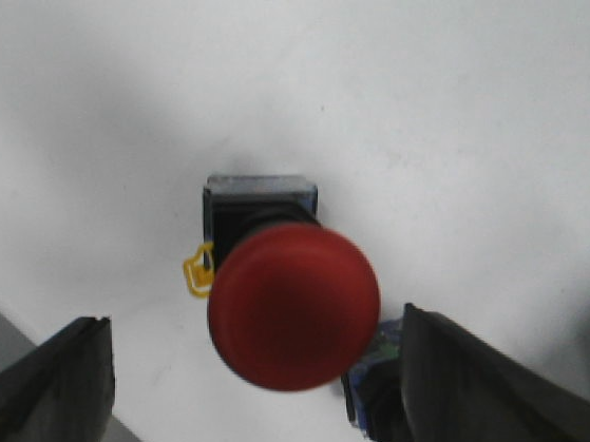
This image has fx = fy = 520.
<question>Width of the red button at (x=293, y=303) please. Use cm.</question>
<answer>I'd put it at 3.7 cm.</answer>
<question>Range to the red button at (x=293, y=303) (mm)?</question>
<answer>Roughly 110 mm.</answer>
